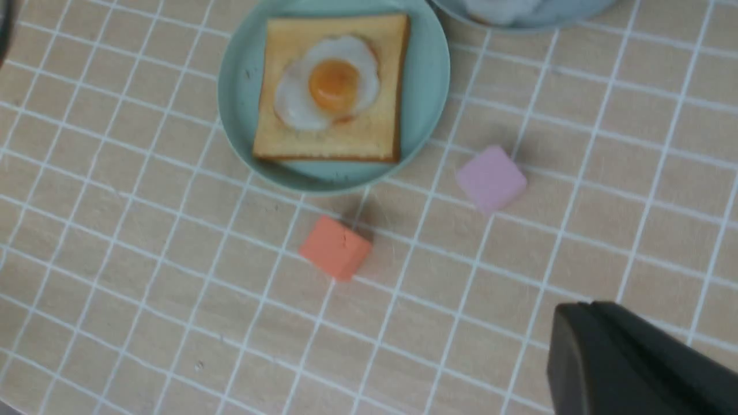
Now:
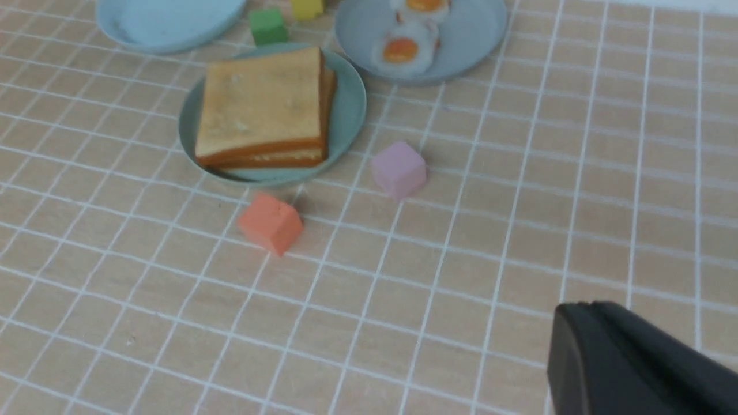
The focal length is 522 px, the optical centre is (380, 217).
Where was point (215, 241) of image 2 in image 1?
[276, 254]
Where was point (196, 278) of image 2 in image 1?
[259, 299]
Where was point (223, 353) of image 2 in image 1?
[294, 392]
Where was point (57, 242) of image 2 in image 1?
[109, 242]
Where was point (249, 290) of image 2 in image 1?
[316, 320]
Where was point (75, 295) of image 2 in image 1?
[136, 308]
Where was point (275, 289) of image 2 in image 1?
[344, 321]
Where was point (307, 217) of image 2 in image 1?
[376, 230]
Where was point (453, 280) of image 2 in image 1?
[551, 331]
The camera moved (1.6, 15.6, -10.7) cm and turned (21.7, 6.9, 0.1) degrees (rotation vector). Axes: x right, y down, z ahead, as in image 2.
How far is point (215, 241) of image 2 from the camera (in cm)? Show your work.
Same point in image 1: (276, 254)
Lens distortion: small
With the camera's turn undone = (276, 254) rotated by (-21.7, -6.9, -0.1) degrees = (193, 475)
Disparity in y = 475 - 241 = 234 px
Pixels from centre = 475 - 217 = 258 px
Depth = (focal length * move down - pixels from centre * move ahead) / disparity = (522 * 15.6 - 258 * (-10.7)) / 234 = (8143.2 - (-2760.6)) / 234 = 10903.8 / 234 = 46.6 cm
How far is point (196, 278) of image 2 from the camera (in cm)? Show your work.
Same point in image 1: (259, 299)
Lens distortion: small
With the camera's turn undone = (259, 299) rotated by (-21.7, -6.9, -0.1) degrees = (166, 535)
Disparity in y = 535 - 278 = 257 px
Pixels from centre = 535 - 217 = 318 px
Depth = (focal length * move down - pixels from centre * move ahead) / disparity = (522 * 15.6 - 318 * (-10.7)) / 257 = (8143.2 - (-3402.6)) / 257 = 11545.8 / 257 = 44.9 cm
